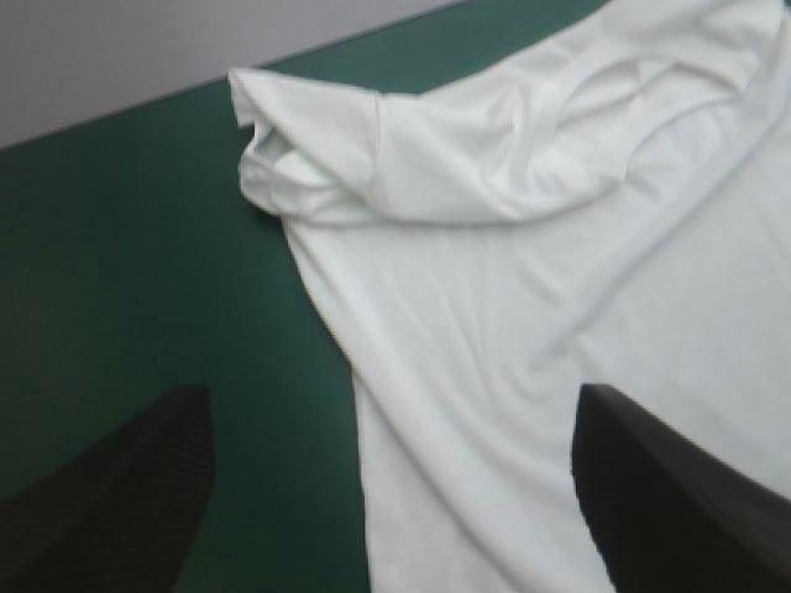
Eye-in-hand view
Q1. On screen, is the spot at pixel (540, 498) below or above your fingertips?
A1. below

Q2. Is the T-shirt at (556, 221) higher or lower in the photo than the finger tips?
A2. higher

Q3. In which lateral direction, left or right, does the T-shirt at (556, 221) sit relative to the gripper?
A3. right

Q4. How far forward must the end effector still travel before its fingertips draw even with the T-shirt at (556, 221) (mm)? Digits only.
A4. 349

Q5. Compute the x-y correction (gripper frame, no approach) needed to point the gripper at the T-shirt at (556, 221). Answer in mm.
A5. right by 129 / down by 63

